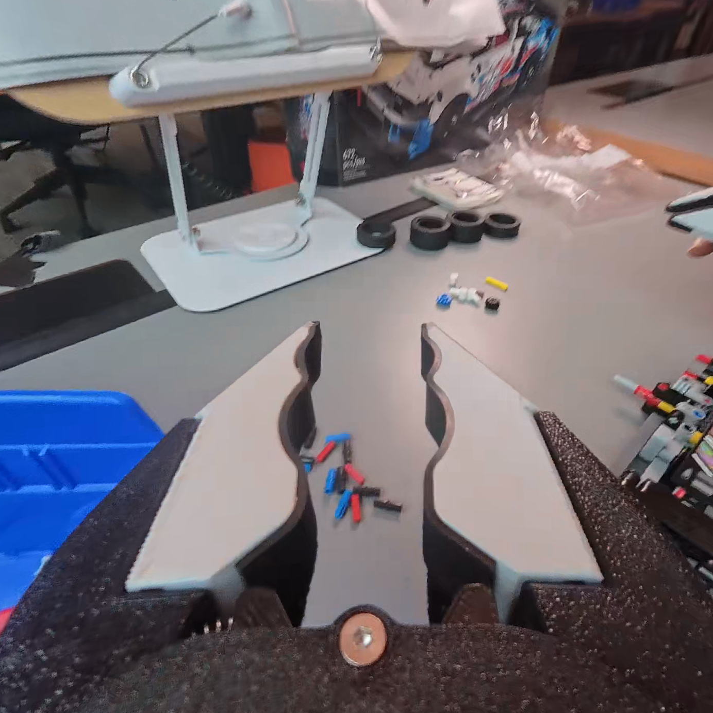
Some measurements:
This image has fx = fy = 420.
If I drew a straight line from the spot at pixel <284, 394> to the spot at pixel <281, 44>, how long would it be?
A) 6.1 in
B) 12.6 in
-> B
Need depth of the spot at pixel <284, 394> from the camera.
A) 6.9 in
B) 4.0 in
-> B
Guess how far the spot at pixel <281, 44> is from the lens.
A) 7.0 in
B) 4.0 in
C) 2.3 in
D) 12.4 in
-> D
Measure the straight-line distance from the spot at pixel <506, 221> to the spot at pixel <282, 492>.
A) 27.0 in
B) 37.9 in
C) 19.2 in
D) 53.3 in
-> C
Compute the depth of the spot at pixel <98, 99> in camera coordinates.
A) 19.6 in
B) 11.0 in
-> B
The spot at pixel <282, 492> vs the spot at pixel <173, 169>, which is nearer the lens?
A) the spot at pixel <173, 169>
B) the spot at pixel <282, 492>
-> B
